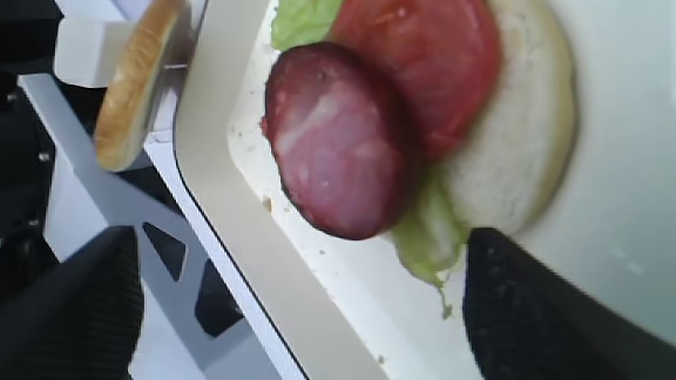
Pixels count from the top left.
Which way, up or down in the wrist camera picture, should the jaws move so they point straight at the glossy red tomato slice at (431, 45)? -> Up
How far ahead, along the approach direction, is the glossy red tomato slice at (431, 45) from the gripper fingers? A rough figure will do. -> 5 cm
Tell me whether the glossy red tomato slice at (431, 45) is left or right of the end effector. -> Right
